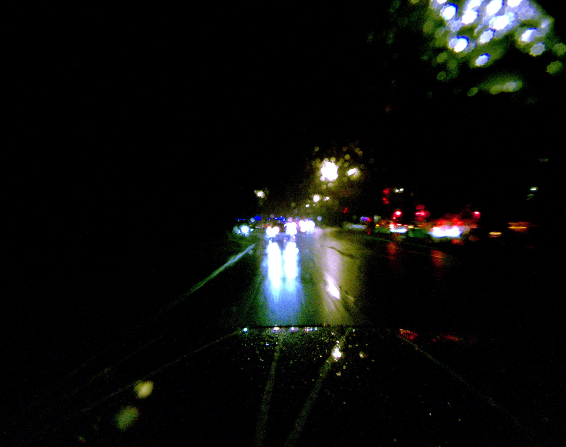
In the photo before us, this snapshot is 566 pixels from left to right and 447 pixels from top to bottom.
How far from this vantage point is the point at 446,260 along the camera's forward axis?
26.2ft

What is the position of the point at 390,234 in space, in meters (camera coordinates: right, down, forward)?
(11.12, 0.89, 20.77)

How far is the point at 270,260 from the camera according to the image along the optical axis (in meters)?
8.94

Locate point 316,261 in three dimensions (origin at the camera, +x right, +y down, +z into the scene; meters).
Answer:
(1.37, 1.52, 8.50)

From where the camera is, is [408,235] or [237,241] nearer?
[237,241]

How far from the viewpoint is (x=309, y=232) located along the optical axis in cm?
3127

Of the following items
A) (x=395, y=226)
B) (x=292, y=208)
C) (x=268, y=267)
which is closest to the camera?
(x=268, y=267)

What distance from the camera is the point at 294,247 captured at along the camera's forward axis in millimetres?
13403

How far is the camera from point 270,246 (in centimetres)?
1422

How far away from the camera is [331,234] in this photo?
25.2m

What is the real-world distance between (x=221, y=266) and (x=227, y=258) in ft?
4.44

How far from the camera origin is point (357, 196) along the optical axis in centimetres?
2906

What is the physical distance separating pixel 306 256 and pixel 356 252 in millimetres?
2768

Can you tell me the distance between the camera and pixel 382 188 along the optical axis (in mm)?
38006

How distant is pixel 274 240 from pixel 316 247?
6108mm

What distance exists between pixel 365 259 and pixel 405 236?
11120 millimetres

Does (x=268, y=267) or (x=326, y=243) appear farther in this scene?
(x=326, y=243)

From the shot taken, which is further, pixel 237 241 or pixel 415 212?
pixel 415 212

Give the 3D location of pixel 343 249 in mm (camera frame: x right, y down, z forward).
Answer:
(3422, 1391, 11490)

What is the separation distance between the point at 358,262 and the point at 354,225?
37296 mm

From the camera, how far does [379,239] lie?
1656 cm

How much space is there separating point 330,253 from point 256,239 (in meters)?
9.30

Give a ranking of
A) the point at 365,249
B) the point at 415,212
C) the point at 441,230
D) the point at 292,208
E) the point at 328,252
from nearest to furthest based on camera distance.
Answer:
the point at 328,252 < the point at 365,249 < the point at 441,230 < the point at 415,212 < the point at 292,208
